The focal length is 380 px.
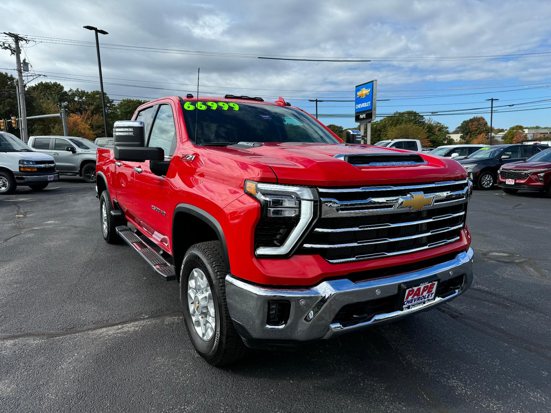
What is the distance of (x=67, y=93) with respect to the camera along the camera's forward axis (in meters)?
76.6

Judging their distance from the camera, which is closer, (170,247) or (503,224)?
(170,247)

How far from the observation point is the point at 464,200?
278cm

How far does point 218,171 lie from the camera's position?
8.13 feet

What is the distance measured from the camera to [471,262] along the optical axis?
275 centimetres

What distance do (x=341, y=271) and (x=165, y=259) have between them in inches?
81.1

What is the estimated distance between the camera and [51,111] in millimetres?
58281

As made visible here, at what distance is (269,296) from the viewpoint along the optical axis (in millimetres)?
2020

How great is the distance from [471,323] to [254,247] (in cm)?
233

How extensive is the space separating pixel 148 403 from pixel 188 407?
248 mm

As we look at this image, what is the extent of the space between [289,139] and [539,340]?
2.69 meters

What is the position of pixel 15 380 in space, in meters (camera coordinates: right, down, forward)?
(-1.69, 1.14, 2.47)

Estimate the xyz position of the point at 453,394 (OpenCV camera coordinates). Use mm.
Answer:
(1111, 1170, 2359)

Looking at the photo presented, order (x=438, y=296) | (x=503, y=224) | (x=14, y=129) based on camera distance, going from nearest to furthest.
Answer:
(x=438, y=296), (x=503, y=224), (x=14, y=129)

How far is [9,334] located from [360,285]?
2859 mm

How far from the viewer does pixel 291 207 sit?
6.79 feet

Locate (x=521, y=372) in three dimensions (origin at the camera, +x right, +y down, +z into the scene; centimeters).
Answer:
(167, 113, 258)

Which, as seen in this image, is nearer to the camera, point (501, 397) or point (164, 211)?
point (501, 397)

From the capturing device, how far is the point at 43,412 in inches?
85.7

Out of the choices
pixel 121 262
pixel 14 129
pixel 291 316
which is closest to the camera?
pixel 291 316

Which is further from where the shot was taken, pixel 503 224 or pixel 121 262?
pixel 503 224

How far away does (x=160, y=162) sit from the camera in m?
3.24

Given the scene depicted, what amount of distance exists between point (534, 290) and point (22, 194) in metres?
14.0
